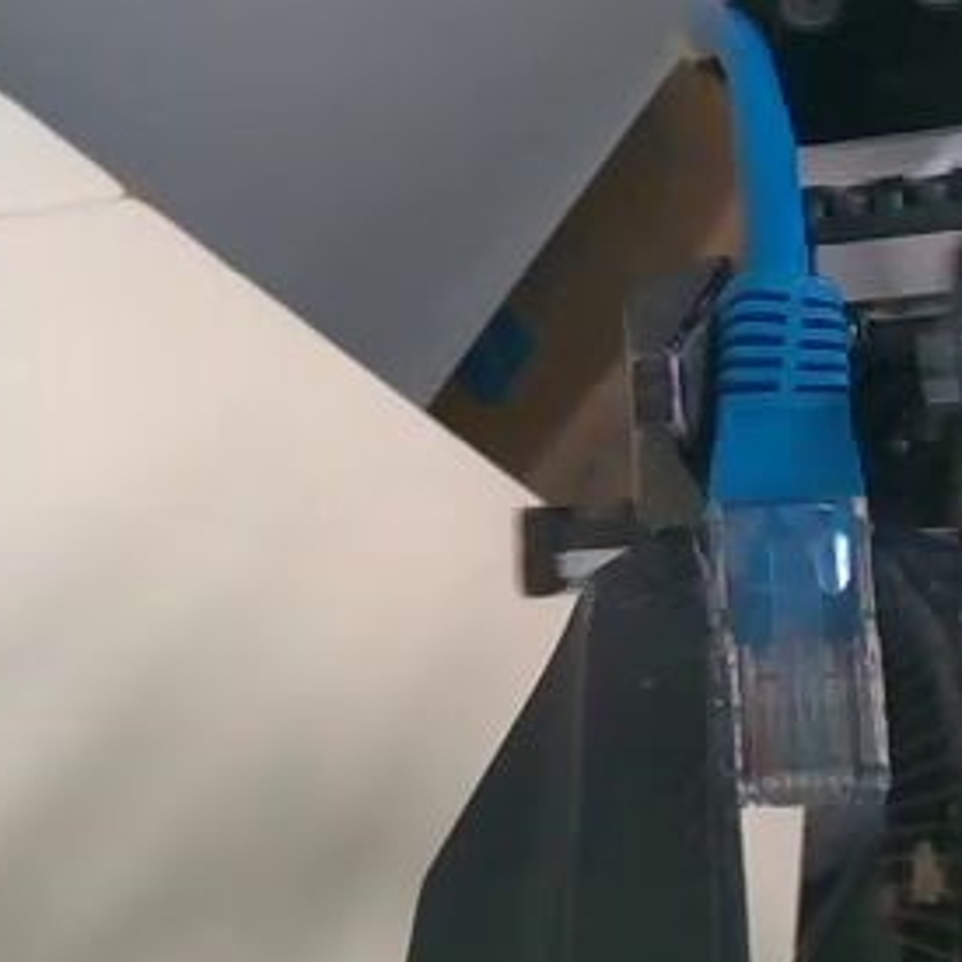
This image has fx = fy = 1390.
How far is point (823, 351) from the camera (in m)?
0.111
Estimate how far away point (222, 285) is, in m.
0.604
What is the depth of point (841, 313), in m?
0.114
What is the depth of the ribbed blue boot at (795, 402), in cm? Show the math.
Actual size: about 1.1 cm
Endpoints: (708, 411), (847, 398)
Size in the image = sqrt((847 - 708)^2 + (411 - 398)^2) = 140 px
Depth = focal length * actual size / size in the image = 1390 * 1.1 / 140 = 10.9 cm
